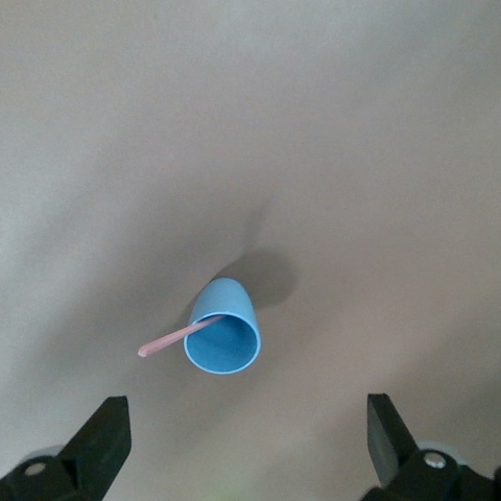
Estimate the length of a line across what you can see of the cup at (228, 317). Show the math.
True size ≈ 10.7 cm
Endpoints: (214, 372), (238, 283)
Size in the image = sqrt((238 - 214)^2 + (372 - 283)^2) = 92 px
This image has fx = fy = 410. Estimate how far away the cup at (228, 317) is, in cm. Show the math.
Distance from the camera = focal length * true size / size in the image = 410 * 10.7 / 92 = 47.7 cm
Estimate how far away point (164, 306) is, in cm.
50.7
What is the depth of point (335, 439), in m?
0.629
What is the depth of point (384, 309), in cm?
54.8
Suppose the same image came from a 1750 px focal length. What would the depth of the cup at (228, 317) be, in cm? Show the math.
Distance from the camera = focal length * true size / size in the image = 1750 * 10.7 / 92 = 203.5 cm
